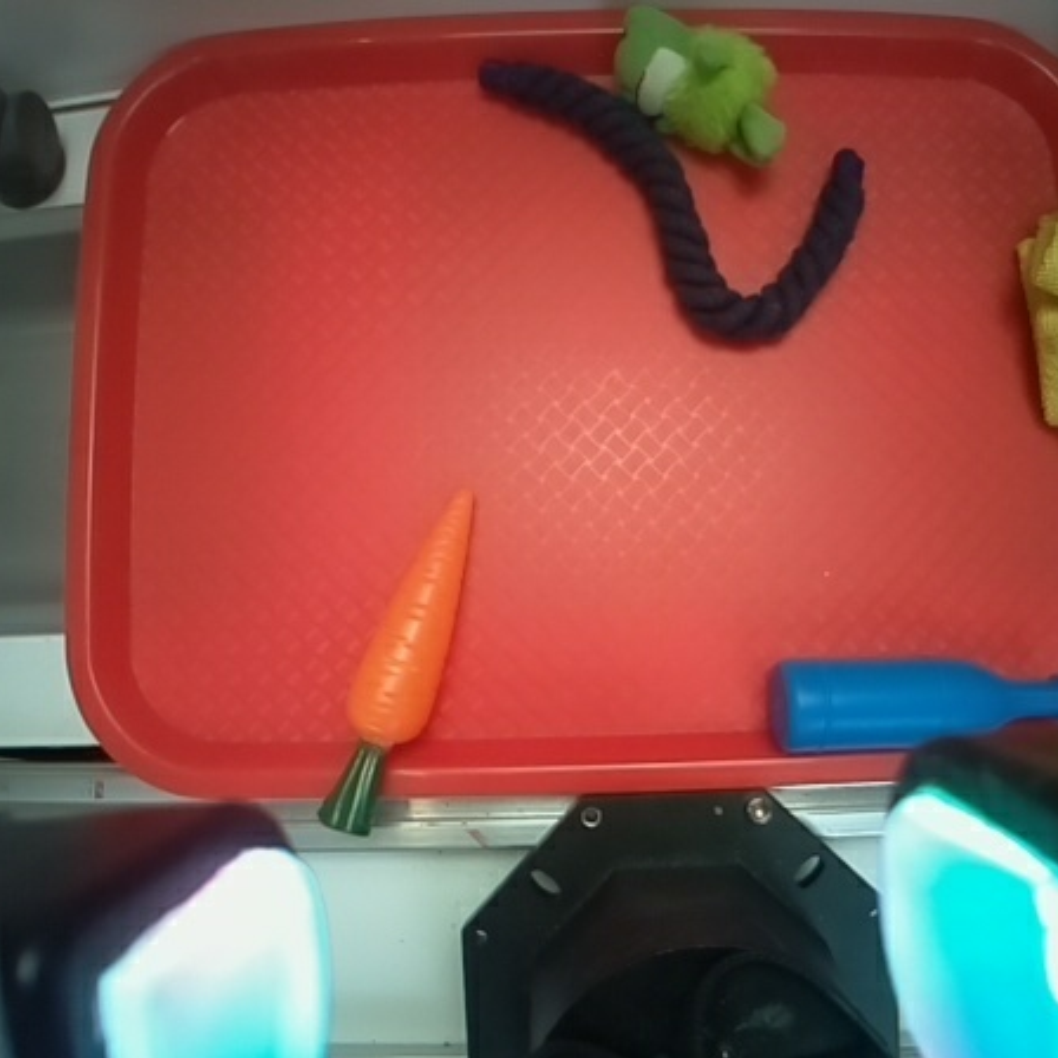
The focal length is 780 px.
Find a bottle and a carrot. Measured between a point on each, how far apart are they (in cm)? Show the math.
Bottle: pixel (898, 702), depth ≈ 25.7 cm
Carrot: pixel (414, 631), depth ≈ 26.9 cm
Gap in the image plane ≈ 16.5 cm
Depth gap = 26.9 - 25.7 = 1.2 cm
Straight-line distance = sqrt(gap in the image plane^2 + depth gap^2) = sqrt(16.5^2 + 1.2^2) = 16.5 cm
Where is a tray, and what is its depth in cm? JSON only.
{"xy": [178, 310], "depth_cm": 29.4}
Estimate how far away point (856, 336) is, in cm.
29.6
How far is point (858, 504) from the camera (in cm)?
29.1
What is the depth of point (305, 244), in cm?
29.6
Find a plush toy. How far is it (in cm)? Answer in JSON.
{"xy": [702, 88], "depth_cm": 27.8}
